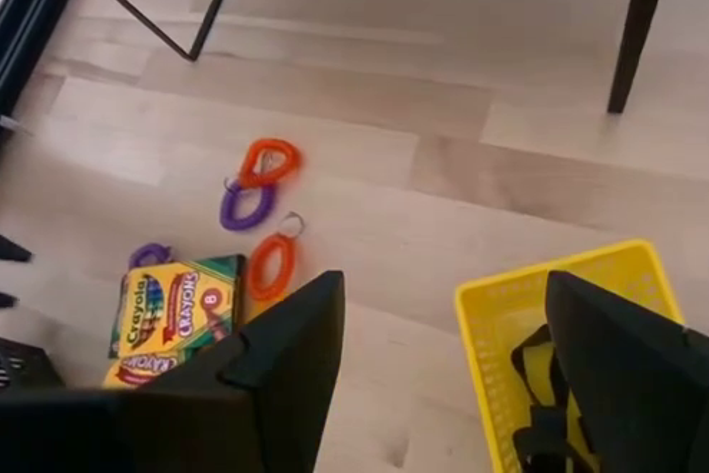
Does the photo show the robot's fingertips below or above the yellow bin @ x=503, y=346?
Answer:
above
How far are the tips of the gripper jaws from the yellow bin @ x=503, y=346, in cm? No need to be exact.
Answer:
approximately 22 cm
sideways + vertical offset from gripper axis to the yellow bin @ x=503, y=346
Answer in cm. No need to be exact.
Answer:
right 5 cm / down 14 cm
